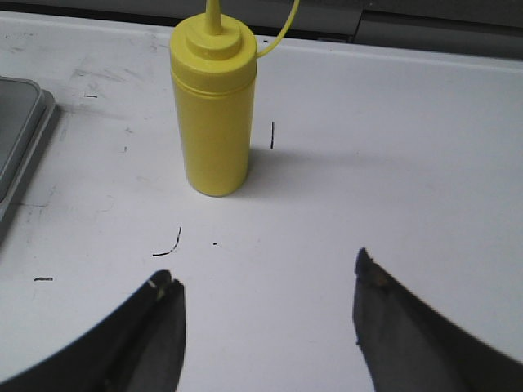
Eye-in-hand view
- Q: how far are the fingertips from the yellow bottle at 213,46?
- 195 mm.
